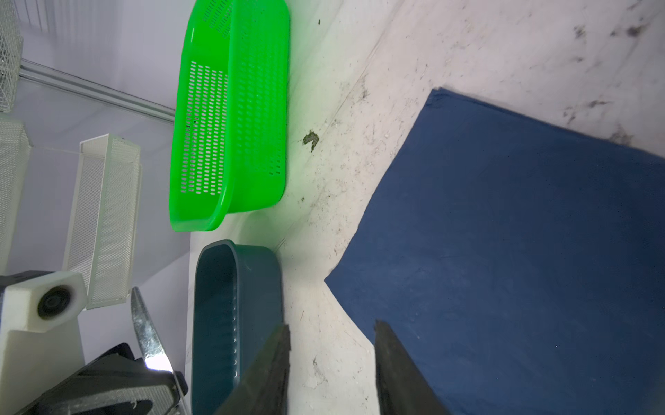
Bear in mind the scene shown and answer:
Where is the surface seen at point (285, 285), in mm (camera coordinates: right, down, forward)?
(-57, 105, 310)

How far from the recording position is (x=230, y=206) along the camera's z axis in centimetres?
26.9

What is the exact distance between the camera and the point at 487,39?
0.552ft

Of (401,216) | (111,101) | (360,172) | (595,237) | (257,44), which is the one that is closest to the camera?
(595,237)

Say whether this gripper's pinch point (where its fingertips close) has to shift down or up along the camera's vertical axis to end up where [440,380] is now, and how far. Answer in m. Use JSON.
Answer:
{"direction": "down", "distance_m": 0.069}

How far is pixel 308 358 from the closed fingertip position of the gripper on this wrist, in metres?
0.210

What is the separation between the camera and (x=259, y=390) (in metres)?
0.061

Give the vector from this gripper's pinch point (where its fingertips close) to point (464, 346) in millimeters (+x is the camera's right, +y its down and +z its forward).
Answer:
(92, 41, 62)

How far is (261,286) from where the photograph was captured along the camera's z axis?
28.3 cm

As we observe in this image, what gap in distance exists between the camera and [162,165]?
67.1cm

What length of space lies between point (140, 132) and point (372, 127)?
28.09 inches

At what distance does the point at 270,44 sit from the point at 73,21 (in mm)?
447

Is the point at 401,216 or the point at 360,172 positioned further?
the point at 360,172

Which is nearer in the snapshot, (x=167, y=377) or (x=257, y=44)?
(x=167, y=377)

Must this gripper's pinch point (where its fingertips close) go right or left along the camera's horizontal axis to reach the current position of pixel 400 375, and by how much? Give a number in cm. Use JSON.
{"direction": "right", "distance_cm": 2.1}

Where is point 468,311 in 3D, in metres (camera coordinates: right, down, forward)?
(0.094, 0.069, 0.157)

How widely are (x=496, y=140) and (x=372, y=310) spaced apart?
0.521 ft

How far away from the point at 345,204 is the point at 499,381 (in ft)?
0.561

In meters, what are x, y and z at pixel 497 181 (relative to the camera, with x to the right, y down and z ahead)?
(0.111, -0.012, 0.153)

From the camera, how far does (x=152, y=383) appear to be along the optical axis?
0.154 meters

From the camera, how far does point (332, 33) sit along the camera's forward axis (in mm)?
290

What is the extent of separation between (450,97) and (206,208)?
42.0 centimetres

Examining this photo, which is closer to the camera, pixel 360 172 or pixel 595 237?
pixel 595 237

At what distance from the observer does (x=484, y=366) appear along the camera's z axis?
148 millimetres

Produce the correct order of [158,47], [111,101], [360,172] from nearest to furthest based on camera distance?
[360,172]
[158,47]
[111,101]

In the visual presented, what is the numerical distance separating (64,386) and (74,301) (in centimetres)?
5.1

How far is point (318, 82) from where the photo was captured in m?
0.302
